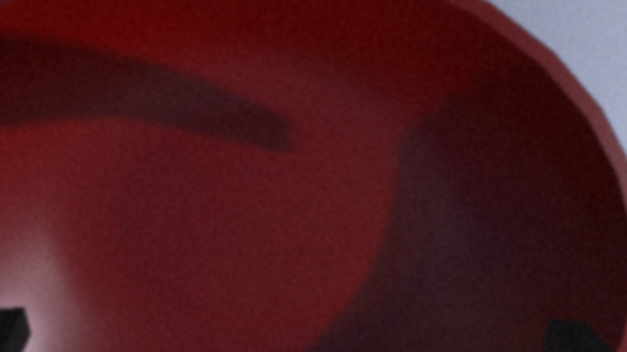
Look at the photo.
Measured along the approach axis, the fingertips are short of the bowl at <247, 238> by 4.6 centimetres.
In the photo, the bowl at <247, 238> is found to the left of the gripper.
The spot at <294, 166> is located 4.7 centimetres from the end effector's fingertips.
